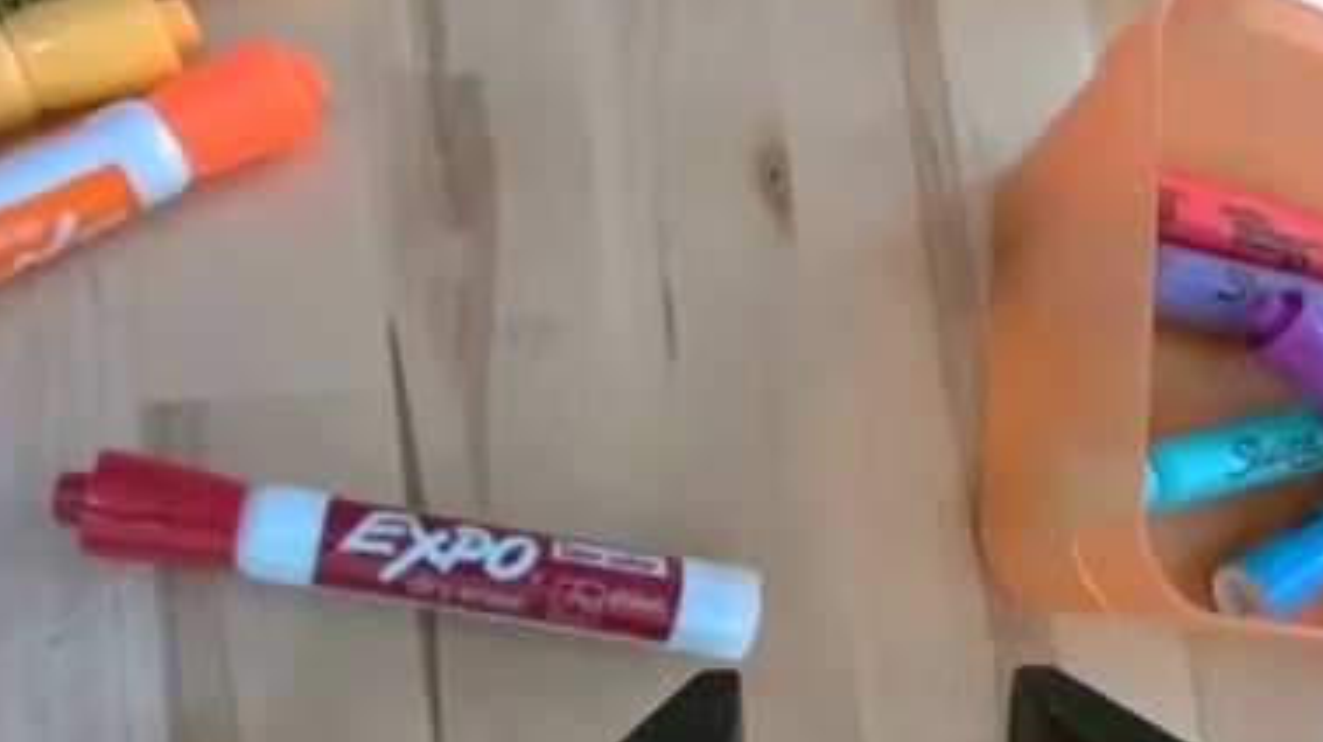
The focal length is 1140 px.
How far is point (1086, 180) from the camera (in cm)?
22.8
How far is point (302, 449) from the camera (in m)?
0.21
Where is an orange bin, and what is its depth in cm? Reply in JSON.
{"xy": [1079, 439], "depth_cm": 21.5}
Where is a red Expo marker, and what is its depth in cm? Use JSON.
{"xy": [418, 561], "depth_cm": 19.7}
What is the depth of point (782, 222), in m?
0.25
